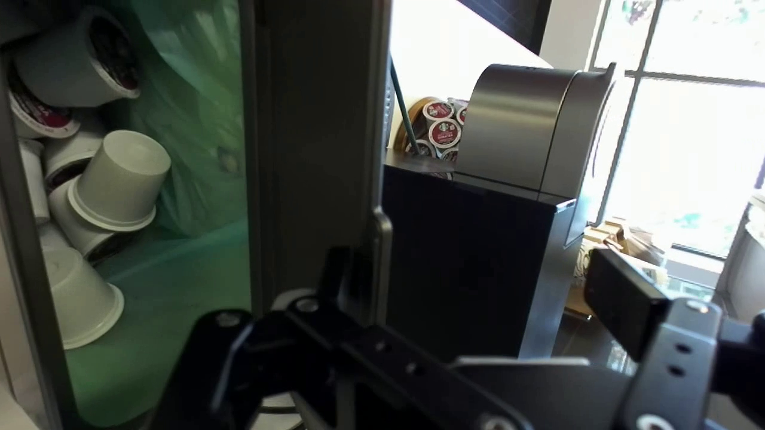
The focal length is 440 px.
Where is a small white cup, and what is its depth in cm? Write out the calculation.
Pixel: (88, 300)
Endpoints: (77, 251), (97, 338)
Apparent span = sqrt((97 - 77)^2 + (338 - 251)^2) = 89 px
Real span: about 5.5 cm
Depth = focal length * real span / apparent span = 440 * 5.5 / 89 = 27.2 cm
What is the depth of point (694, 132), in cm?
298.1
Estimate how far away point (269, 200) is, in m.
0.23
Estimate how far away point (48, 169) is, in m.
0.27
